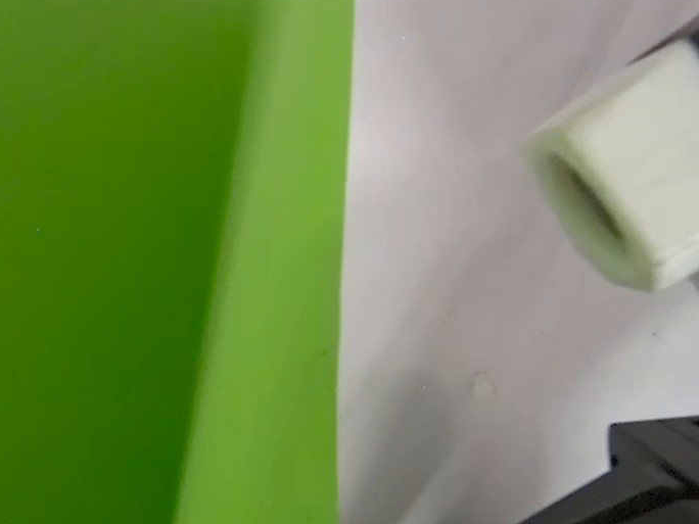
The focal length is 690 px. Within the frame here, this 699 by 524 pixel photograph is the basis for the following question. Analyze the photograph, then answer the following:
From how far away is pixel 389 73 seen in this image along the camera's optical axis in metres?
0.16

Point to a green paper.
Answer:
[11,281]

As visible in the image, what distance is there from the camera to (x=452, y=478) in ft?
0.60

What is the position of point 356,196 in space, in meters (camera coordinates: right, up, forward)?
(0.000, 0.012, 0.153)

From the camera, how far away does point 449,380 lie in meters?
0.18

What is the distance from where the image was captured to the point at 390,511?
16.7 cm

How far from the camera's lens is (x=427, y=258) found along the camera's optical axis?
0.17m

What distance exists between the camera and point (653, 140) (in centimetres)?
12.0

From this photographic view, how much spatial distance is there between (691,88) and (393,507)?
0.315 feet

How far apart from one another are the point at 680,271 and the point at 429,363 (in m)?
0.06

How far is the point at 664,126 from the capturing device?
0.12 m

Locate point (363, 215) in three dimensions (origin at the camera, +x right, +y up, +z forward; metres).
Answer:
(0.001, 0.009, 0.155)

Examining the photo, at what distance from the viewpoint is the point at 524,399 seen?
0.671ft

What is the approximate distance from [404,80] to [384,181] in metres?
0.02
